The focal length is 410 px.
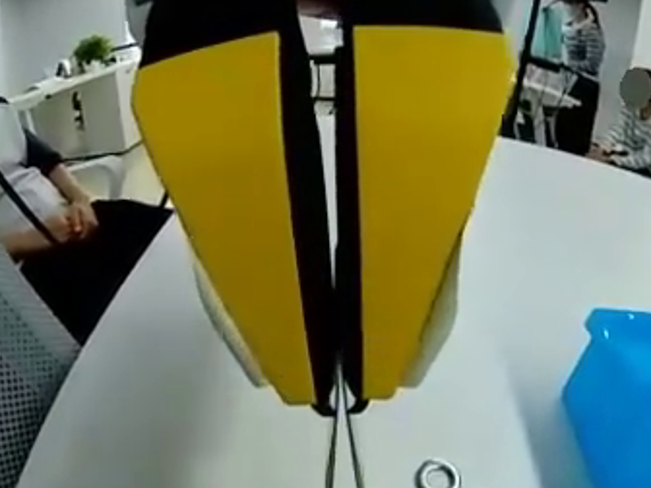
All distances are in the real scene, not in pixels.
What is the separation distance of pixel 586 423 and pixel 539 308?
0.104 m

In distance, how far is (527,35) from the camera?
1.487 m

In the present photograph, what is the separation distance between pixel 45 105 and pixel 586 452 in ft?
12.869

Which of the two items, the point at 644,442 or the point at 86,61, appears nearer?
the point at 644,442

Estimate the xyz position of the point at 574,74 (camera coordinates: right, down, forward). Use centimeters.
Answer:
(107.2, -83.8, 149.3)

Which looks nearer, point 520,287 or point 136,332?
point 136,332

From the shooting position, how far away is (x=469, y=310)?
0.238m

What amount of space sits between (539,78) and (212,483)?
7.288 feet

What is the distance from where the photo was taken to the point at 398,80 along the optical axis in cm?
4.5

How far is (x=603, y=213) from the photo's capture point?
40.9 cm

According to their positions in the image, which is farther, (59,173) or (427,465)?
(59,173)

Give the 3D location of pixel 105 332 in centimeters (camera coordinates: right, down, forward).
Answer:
(-13.0, 4.5, 21.2)

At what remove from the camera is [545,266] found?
0.952ft

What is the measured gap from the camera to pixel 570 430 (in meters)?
0.159

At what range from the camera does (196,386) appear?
7.11 inches

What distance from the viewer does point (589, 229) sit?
14.31 inches

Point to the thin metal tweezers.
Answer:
(343,469)

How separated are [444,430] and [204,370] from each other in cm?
11.9
